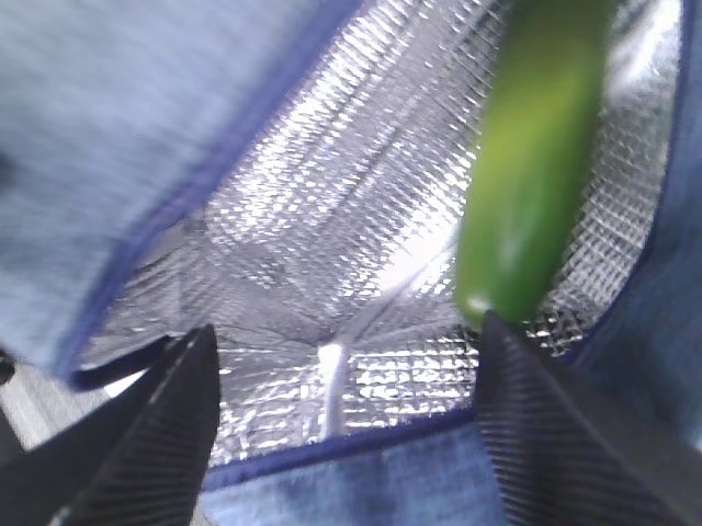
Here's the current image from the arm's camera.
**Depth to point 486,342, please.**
11.3 cm

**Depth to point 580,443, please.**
7.6 cm

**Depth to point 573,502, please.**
7.6 cm

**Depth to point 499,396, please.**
10.6 cm

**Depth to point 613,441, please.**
7.4 cm

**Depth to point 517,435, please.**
9.8 cm

